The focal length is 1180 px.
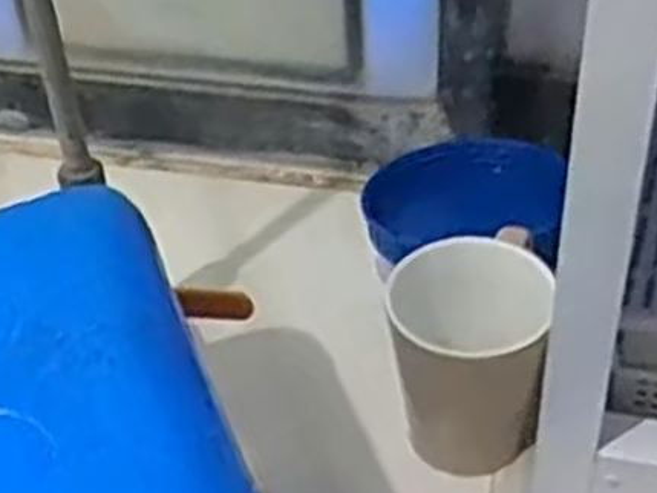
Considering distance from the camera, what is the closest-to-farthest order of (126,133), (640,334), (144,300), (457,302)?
(144,300) → (640,334) → (457,302) → (126,133)

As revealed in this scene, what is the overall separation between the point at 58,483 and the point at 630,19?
233mm

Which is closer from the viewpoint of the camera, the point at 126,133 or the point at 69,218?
the point at 69,218

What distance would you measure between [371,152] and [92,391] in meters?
0.385

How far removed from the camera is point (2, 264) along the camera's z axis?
0.451 m

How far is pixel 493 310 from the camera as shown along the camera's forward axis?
1.908 ft

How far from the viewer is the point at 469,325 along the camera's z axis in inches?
23.25

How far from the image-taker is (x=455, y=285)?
23.05 inches

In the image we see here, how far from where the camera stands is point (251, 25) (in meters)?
0.724

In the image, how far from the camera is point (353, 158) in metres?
0.762

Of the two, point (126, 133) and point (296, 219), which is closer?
point (296, 219)

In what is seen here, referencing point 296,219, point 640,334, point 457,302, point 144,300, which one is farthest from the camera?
point 296,219

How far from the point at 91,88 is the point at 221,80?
9.4 cm

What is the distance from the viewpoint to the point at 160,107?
0.784 m

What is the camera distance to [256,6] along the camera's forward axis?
0.718 metres

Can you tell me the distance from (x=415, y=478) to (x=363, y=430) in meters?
0.043

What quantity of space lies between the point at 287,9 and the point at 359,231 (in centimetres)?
14.1

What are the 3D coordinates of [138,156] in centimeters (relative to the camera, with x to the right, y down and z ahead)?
(-12.9, -6.1, 80.0)

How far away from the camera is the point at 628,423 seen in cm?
51.5

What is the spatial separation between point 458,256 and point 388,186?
4.57 inches

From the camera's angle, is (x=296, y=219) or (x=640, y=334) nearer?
(x=640, y=334)

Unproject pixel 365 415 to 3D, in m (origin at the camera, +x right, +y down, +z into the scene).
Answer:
(0.020, 0.091, 0.636)

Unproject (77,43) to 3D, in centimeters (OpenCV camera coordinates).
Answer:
(-16.0, -12.9, 75.0)
